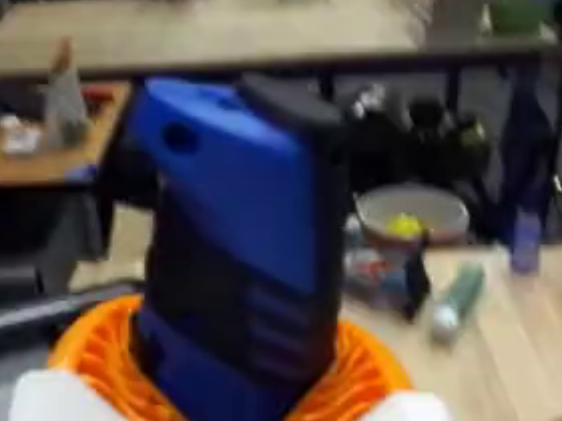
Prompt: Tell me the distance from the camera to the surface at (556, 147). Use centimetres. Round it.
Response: Approx. 253 centimetres

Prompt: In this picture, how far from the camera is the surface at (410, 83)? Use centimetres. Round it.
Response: Approx. 398 centimetres

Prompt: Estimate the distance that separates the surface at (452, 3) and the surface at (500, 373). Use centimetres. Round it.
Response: Approx. 167 centimetres

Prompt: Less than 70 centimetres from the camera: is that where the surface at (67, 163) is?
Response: No

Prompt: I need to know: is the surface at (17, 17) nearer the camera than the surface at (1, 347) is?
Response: No

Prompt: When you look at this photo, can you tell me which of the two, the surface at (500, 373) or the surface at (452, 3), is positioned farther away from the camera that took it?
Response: The surface at (452, 3)

